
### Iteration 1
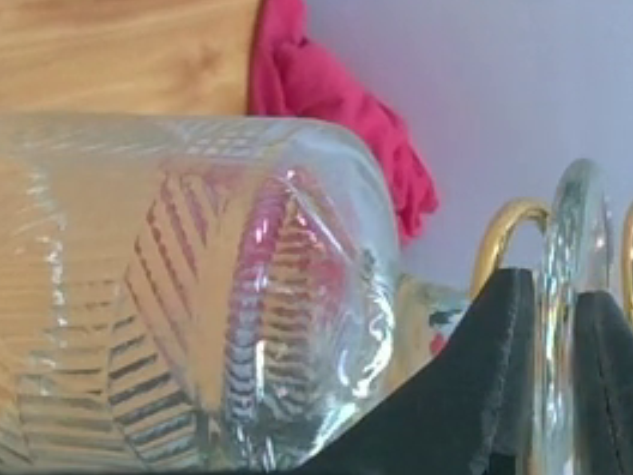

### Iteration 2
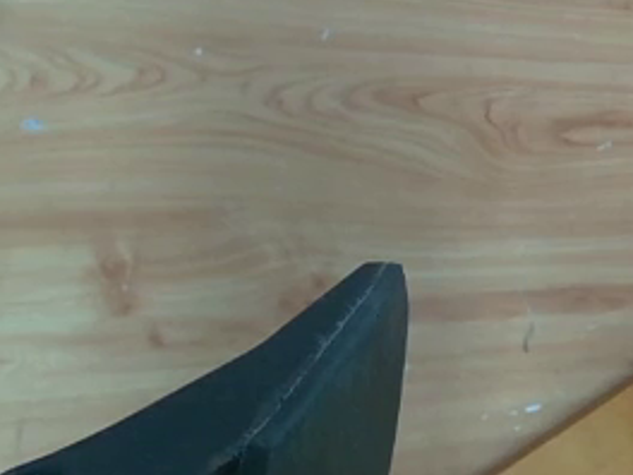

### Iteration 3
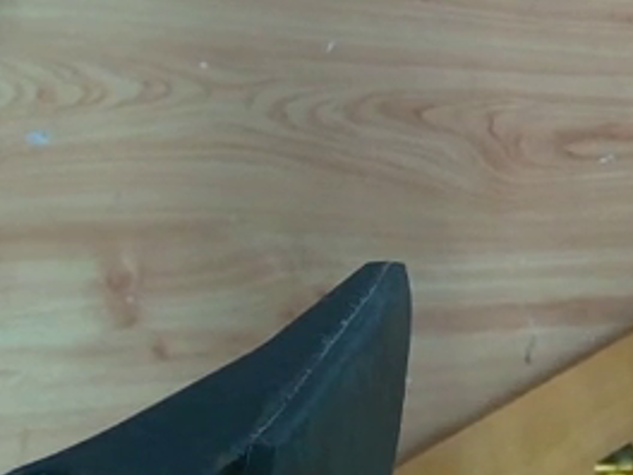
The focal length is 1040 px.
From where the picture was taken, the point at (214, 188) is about 51.7 cm away.
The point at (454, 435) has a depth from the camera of 49.9 cm.
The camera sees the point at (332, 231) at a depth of 52.5 cm.
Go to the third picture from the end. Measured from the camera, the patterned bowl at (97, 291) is 15.8 cm away.
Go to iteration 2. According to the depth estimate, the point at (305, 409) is 9.7 cm from the camera.
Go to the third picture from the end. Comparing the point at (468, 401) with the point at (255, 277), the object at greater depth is the point at (255, 277).
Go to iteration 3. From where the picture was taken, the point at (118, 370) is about 49.2 cm away.
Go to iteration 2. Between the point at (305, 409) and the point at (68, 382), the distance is 40.2 cm.
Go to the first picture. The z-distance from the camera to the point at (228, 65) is 74.0 cm.
